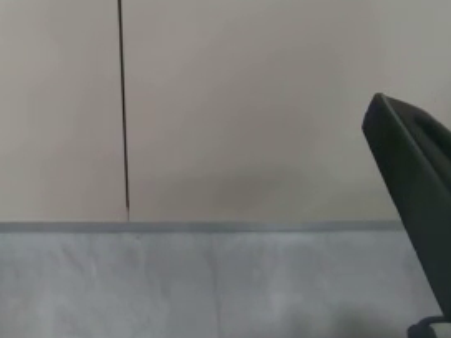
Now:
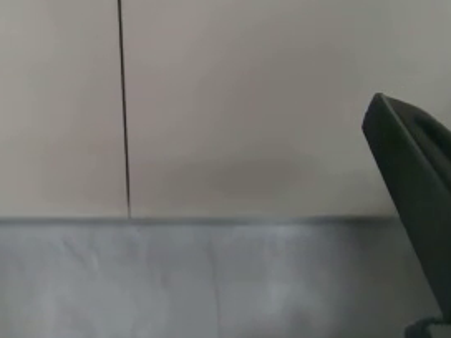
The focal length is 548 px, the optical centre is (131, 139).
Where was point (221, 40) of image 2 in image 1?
[220, 39]
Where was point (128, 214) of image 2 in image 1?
[127, 219]
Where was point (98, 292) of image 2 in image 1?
[97, 299]
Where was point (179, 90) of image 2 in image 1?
[179, 90]
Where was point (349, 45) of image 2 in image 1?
[347, 44]
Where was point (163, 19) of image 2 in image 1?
[162, 17]
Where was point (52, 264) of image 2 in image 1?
[50, 271]
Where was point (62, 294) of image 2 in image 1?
[60, 301]
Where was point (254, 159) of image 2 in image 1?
[254, 163]
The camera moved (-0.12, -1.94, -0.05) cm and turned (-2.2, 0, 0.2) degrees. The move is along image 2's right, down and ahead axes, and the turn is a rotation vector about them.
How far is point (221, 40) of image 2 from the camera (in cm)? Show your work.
Match in image 1: (220, 39)
Lens distortion: small
Corrected for the turn = (220, 39) rotated by (2.2, 0, -0.2) degrees = (220, 17)
Parallax in y = 17 - 40 = -23 px
Pixels from centre = 17 - 139 = -122 px
Depth = (focal length · move down - pixels from centre · move ahead) / parallax = (548 · (-1.94) - (-122) · (-0.05)) / (-23) = (-1063.12 - 6.1) / (-23) = -1069.22 / (-23) = 46.5 cm
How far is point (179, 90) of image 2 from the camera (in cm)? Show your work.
Match in image 1: (179, 90)
Lens distortion: small
Corrected for the turn = (179, 90) rotated by (2.2, 0, -0.2) degrees = (179, 69)
Parallax in y = 69 - 90 = -21 px
Pixels from centre = 69 - 139 = -70 px
Depth = (focal length · move down - pixels from centre · move ahead) / parallax = (548 · (-1.94) - (-70) · (-0.05)) / (-21) = (-1063.12 - 3.5) / (-21) = -1066.62 / (-21) = 50.8 cm
